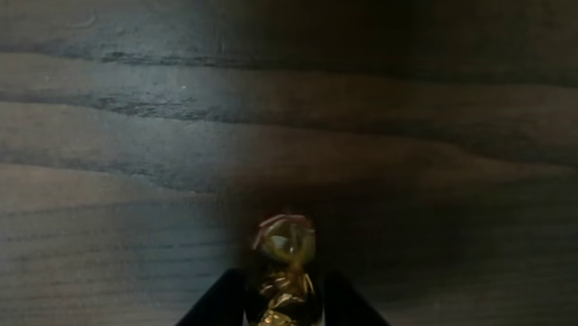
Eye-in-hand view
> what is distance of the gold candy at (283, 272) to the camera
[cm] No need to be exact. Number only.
9
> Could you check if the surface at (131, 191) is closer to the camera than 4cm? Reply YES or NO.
NO.
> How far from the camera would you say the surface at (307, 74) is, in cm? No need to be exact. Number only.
8
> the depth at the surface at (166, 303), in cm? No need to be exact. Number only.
10
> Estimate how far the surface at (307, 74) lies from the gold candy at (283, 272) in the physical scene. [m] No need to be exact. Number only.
0.05
